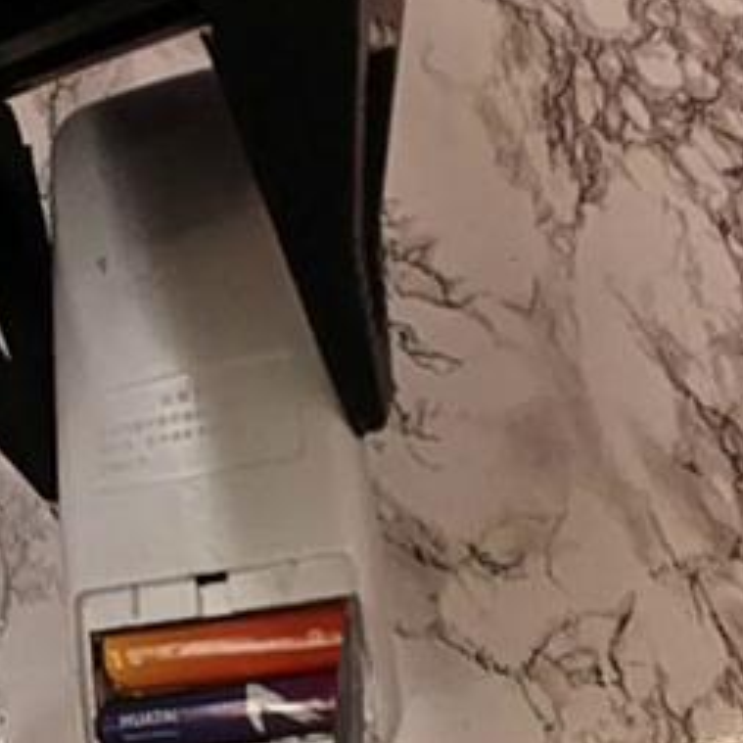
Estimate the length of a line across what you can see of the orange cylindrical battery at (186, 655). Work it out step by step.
Actual span ≈ 4.1 cm
Edges: (101, 667), (343, 635)
Span in pixels = sqrt((343 - 101)^2 + (667 - 635)^2) = 244 px
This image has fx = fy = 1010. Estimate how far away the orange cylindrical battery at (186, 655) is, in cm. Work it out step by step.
Distance = focal length * actual span / span in pixels = 1010 * 4.1 / 244 = 17.0 cm
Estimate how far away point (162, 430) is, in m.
0.166
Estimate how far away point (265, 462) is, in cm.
16.2
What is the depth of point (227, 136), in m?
0.172
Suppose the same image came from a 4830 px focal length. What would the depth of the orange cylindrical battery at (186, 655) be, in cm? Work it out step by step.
Distance = focal length * actual span / span in pixels = 4830 * 4.1 / 244 = 81.2 cm
